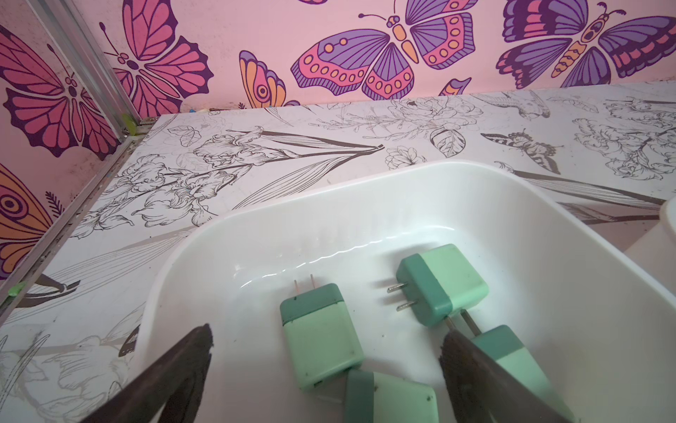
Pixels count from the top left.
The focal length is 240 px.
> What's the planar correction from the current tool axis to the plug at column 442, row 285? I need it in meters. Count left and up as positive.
[-0.077, -0.027]
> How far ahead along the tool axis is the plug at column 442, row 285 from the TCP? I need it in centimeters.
5.7
